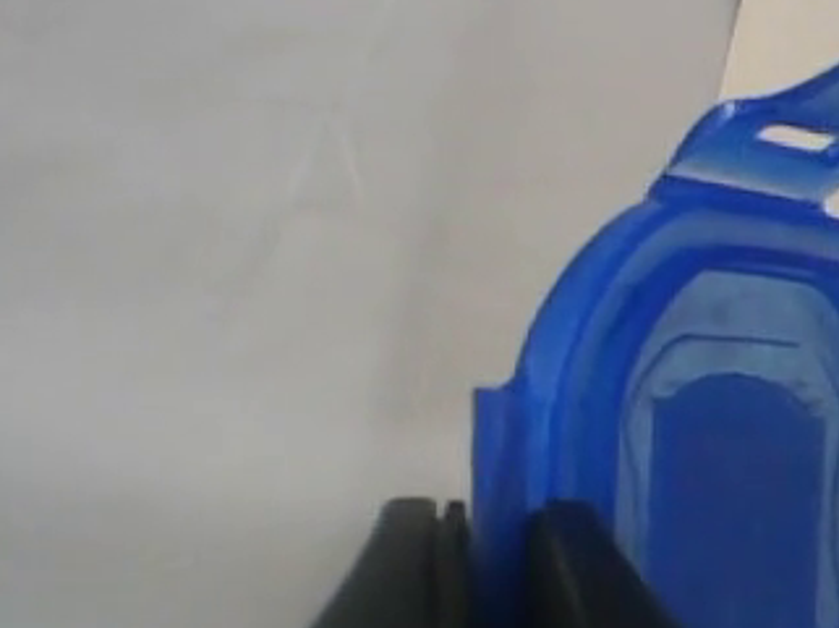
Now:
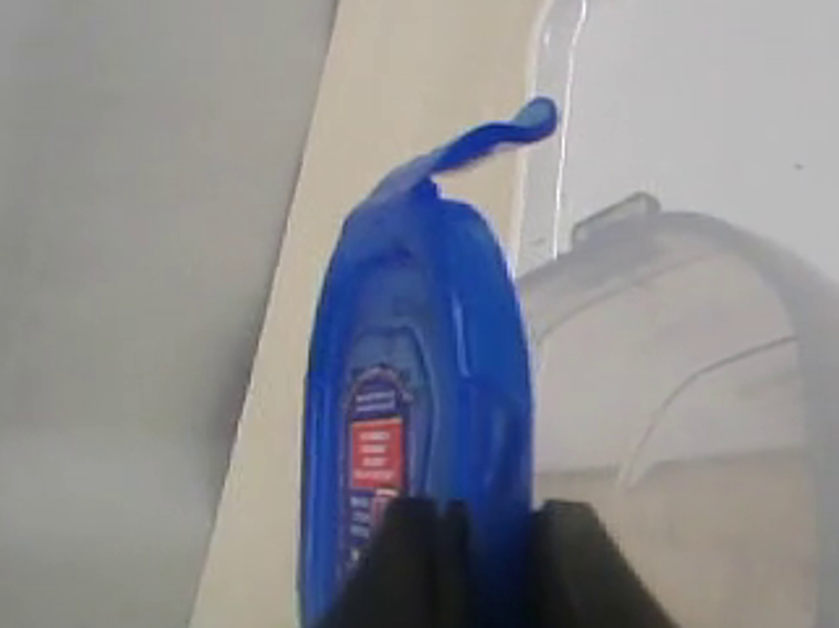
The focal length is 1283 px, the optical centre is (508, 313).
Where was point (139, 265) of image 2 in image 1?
[548, 256]
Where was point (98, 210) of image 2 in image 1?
[511, 202]
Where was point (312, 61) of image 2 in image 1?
[717, 47]
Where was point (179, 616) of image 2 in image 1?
hidden
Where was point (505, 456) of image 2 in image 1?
moved
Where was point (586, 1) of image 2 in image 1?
out of view
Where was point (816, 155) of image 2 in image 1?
out of view
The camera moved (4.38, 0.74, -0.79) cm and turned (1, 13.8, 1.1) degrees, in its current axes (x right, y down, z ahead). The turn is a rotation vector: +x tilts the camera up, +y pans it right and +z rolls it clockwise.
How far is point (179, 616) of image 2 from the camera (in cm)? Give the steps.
In image 1: hidden, so can't triangulate
Depth by eye ≈ 59.8 cm
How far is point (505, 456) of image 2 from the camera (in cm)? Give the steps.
In image 1: it moved, so can't triangulate
Depth by eye ≈ 12.4 cm
